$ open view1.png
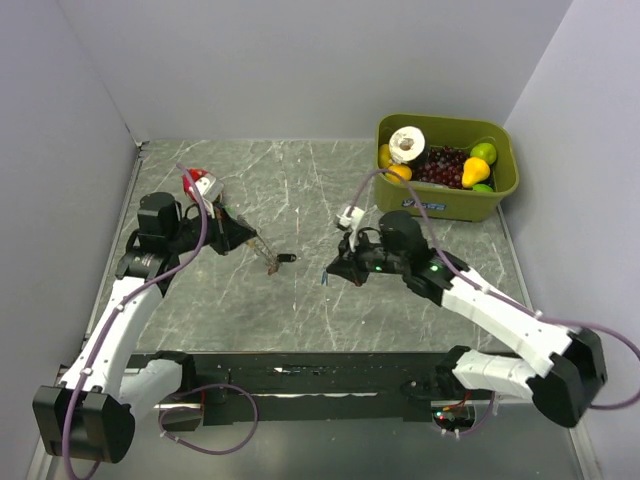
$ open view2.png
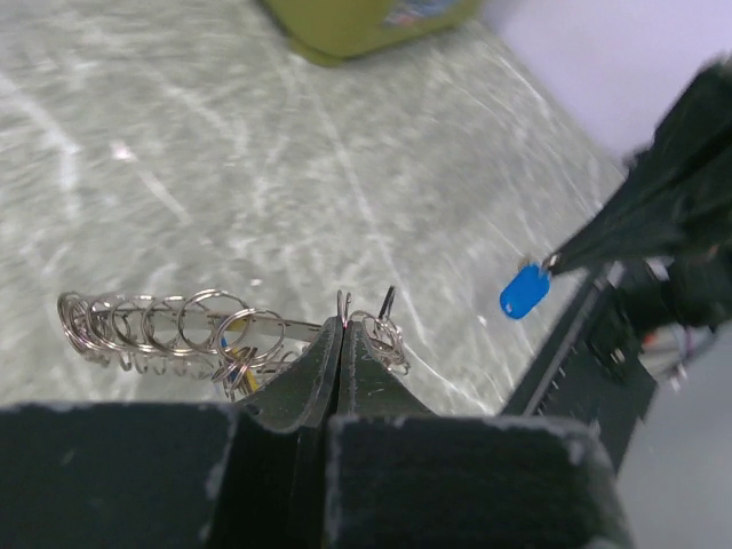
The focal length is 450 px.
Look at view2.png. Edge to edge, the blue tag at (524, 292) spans 2.1 cm.
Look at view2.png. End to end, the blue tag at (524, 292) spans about 3.5 cm.
